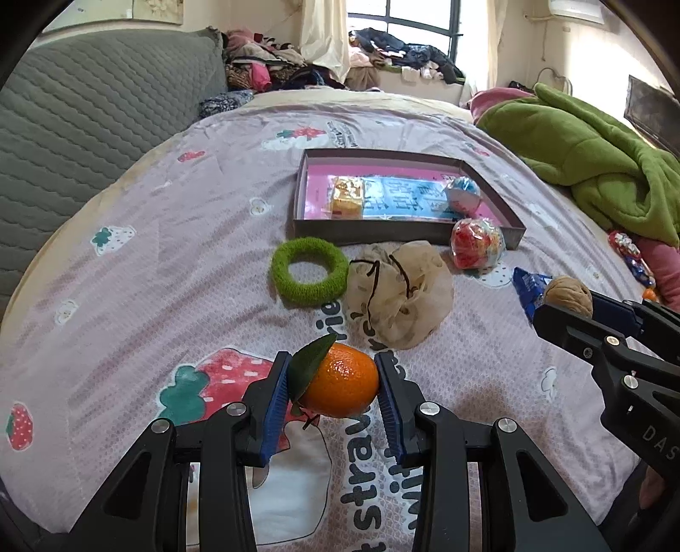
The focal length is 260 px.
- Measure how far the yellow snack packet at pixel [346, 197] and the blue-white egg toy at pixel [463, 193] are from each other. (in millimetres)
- My estimate is 151 millimetres.
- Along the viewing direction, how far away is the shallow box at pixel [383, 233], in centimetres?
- I'd say 27.6 centimetres.
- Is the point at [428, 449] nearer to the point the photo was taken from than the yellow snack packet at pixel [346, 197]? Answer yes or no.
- yes
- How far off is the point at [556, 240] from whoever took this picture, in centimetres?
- It's roughly 30.8 centimetres from the lens.
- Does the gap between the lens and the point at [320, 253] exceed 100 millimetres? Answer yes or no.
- yes
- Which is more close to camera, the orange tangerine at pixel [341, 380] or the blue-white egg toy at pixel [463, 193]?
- The orange tangerine is the nearer one.
